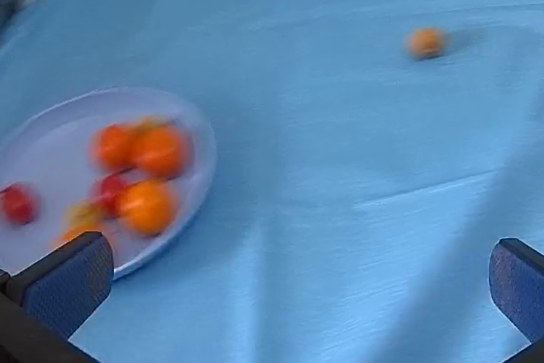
If this photo were rotated 90 degrees counterclockwise, would the red fruit near (18, 205) end up nearer the top or bottom?
=> bottom
Suppose the red fruit near (18, 205) gets towed away from the orange fruit near (146, 205). Which side of the red fruit near (18, 205) is at the back, right or left?
=> right
